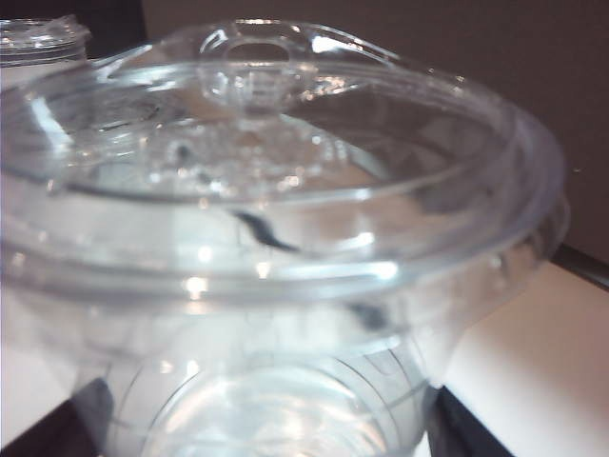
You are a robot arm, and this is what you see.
Out of the point at (516, 354) and the point at (556, 279), which one is the farther away? point at (556, 279)
which one closer to camera, the point at (489, 427) or the point at (493, 69)? point at (489, 427)
Distance of the point at (489, 427) relative to the point at (556, 279)? (in meters) Leave out the unit. 0.13
The point at (559, 92) from the point at (516, 354), distance? (in meters) Leave out the unit. 0.15
distance camera the point at (475, 51)
(in meters) Leave out the unit. 0.28
